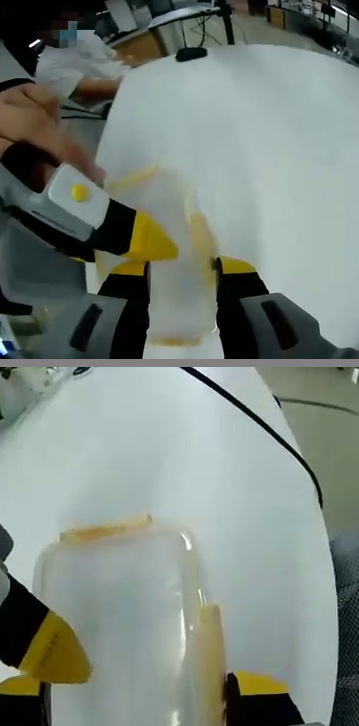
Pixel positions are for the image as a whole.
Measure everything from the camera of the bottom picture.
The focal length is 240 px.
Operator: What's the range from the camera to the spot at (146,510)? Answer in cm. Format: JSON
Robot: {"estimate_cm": 23.4}
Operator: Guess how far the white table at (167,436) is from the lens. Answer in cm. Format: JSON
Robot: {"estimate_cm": 27.7}
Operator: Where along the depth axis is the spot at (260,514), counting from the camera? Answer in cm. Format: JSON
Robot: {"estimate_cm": 21.6}
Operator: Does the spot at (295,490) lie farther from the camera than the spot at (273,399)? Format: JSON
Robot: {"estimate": false}
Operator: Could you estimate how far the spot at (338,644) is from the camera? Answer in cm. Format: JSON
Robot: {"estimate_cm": 15.8}
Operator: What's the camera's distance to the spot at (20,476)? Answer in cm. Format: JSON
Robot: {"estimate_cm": 30.2}
